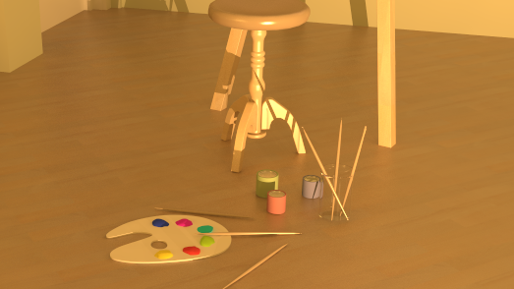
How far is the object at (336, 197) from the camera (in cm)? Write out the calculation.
Edge pixels: (335, 167), (349, 220)
Actual span ≈ 16.9 cm
Span in pixels = √((349 − 335)² + (220 − 167)²) = 55 px
Focal length ≈ 870 px
Distance = focal length × actual span / span in pixels = 870 × 16.9 / 55 = 267.3 cm
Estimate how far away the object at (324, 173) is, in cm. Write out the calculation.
Edge pixels: (301, 126), (345, 220)
Actual span ≈ 32.0 cm
Span in pixels = √((345 − 301)² + (220 − 126)²) = 104 px
Distance = focal length × actual span / span in pixels = 870 × 32.0 / 104 = 267.7 cm
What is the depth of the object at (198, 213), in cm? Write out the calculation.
Edge pixels: (155, 209), (252, 218)
Actual span ≈ 30.6 cm
Span in pixels = √((252 − 155)² + (218 − 209)²) = 97 px
Distance = focal length × actual span / span in pixels = 870 × 30.6 / 97 = 274.5 cm
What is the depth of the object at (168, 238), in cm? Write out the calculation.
Edge pixels: (110, 252), (231, 239)
Actual span ≈ 36.2 cm
Span in pixels = √((231 − 110)² + (252 − 239)²) = 122 px
Distance = focal length × actual span / span in pixels = 870 × 36.2 / 122 = 258.1 cm
